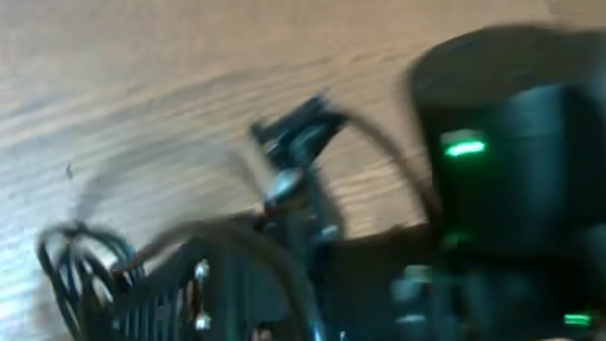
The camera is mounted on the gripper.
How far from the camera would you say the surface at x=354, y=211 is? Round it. 18 inches
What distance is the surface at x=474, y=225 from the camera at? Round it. 7 inches
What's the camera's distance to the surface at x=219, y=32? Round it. 19 inches
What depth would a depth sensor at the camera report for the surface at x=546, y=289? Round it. 7 inches
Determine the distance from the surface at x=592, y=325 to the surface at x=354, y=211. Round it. 12 inches
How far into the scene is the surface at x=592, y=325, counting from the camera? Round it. 7 inches
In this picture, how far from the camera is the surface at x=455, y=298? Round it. 7 inches
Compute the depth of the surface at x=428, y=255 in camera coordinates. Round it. 8 inches
